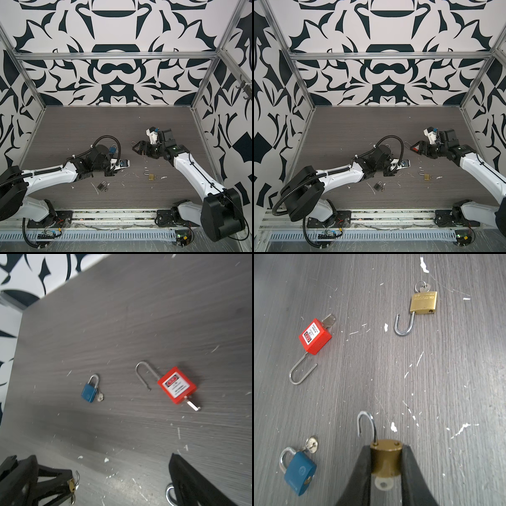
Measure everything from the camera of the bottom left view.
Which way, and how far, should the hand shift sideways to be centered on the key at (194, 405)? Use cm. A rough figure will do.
right by 13 centimetres

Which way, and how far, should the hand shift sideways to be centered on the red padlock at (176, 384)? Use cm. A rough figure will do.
right by 12 centimetres

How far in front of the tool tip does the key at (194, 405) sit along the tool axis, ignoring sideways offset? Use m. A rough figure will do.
0.11 metres

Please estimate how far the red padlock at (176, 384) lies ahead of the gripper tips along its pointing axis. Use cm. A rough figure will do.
14 centimetres

